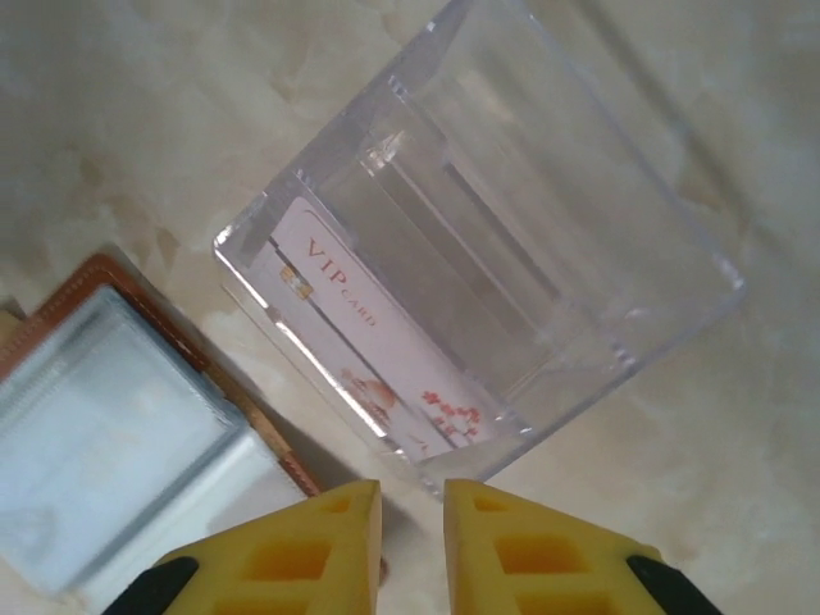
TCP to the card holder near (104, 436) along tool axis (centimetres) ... 7.2
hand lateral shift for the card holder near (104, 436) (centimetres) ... left by 10.8
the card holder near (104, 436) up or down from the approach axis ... down
